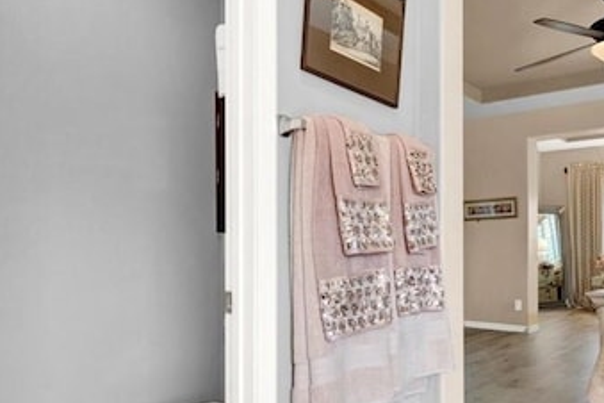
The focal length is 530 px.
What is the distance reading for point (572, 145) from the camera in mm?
8475

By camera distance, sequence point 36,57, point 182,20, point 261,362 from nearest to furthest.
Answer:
point 261,362, point 36,57, point 182,20

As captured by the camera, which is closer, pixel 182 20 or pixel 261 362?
pixel 261 362

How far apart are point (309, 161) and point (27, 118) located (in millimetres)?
1283

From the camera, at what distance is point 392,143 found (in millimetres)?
1734

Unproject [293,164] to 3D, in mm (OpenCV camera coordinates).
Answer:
(-16, -98, 1488)

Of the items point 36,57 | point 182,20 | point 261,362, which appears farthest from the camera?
point 182,20

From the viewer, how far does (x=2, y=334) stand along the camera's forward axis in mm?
2077

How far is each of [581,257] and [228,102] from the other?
836 centimetres

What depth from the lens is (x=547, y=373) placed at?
13.6 feet

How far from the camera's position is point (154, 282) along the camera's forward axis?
8.20 feet

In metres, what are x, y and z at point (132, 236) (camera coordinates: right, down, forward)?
(-0.71, 0.16, 2.44)

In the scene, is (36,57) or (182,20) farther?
(182,20)

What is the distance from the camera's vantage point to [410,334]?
66.7 inches

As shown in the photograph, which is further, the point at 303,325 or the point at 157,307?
the point at 157,307

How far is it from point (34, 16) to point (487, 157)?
5310 millimetres

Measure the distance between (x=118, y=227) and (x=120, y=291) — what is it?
0.27m

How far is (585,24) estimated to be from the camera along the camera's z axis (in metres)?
4.53

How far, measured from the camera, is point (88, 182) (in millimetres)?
2331

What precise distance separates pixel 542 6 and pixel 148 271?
373 centimetres

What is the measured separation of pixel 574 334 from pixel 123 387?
5.27 metres

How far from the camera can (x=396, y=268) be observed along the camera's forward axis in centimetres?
168

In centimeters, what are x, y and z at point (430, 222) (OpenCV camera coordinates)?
(45, 7, 180)
